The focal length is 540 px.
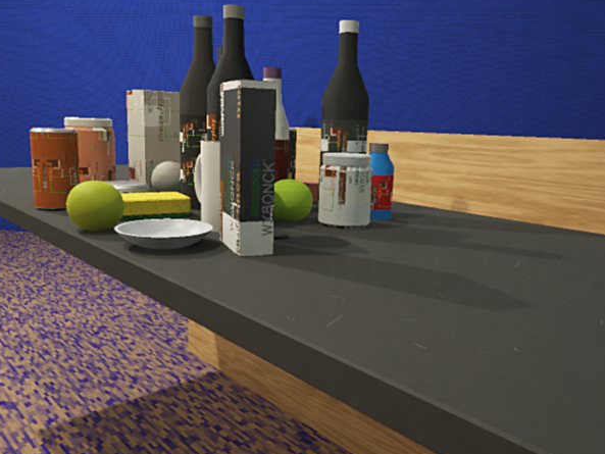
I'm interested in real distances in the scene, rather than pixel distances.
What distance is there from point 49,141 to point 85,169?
0.136 meters

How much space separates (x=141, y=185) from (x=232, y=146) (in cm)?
35.5

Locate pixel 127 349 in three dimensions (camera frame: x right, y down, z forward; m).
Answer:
(-0.637, 0.444, 1.950)

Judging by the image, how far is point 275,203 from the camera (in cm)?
76.0

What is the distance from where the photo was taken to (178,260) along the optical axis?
0.551m

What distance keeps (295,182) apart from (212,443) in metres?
0.914

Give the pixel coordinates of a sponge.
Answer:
(155,206)

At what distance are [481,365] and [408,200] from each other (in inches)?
33.71

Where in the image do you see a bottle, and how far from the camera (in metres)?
(381, 182), 0.823 metres

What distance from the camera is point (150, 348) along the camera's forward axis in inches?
77.40

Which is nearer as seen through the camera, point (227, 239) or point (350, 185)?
point (227, 239)

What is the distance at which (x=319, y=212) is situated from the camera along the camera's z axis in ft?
2.520

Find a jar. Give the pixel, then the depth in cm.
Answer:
(345, 191), 73.5 cm

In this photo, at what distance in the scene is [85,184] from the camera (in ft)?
2.171

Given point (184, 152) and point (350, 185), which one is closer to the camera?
point (350, 185)

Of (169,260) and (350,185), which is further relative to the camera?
(350,185)

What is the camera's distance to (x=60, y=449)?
134.9 cm

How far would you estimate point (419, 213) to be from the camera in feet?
2.982

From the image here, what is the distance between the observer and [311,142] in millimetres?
1369

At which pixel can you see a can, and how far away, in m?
(54, 166), 0.800 m

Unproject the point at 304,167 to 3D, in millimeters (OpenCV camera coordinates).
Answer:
(5, -154, 1399)
